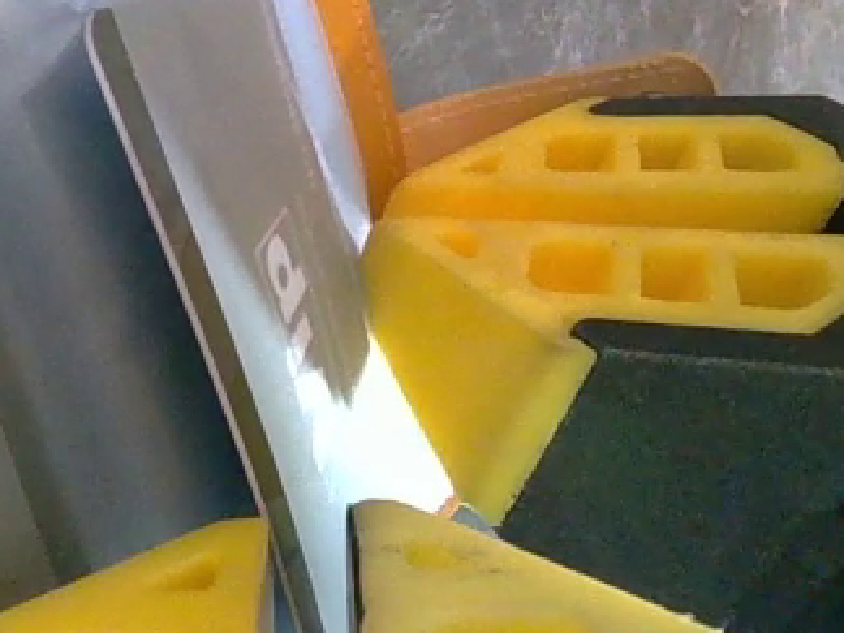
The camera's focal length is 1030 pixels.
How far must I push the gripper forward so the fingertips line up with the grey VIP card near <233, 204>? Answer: Roughly 2.4 cm.
